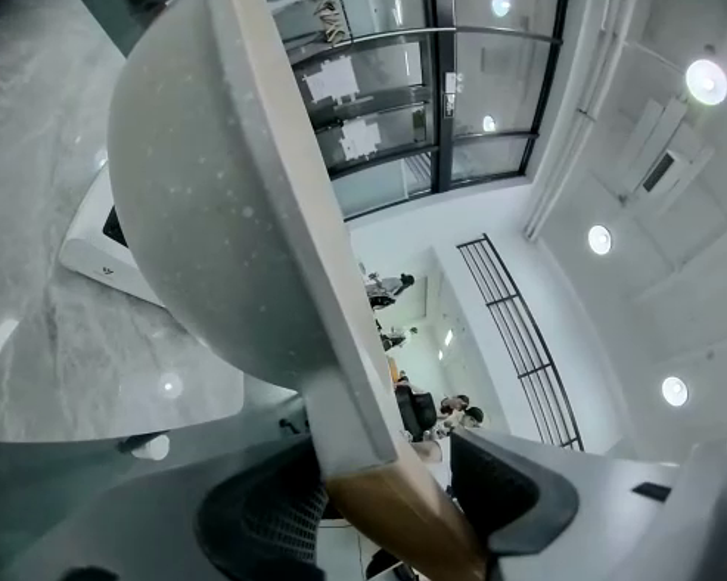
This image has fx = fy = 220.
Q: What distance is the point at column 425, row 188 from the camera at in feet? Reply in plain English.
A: Along the camera's viewing axis, the point at column 425, row 188 is 11.4 ft out.
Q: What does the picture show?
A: A tilted wide-angle view of an indoor room with a large pale curved object up close, dark gripper fingers, a grey marbled surface, people in the background and a ceiling with lights.
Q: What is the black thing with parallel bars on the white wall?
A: A metal railing
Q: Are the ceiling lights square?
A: No, the ceiling lights are round.
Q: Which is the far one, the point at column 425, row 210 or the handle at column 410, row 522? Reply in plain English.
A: Of the point at column 425, row 210 and the handle at column 410, row 522, the one farther from the camera is the point at column 425, row 210.
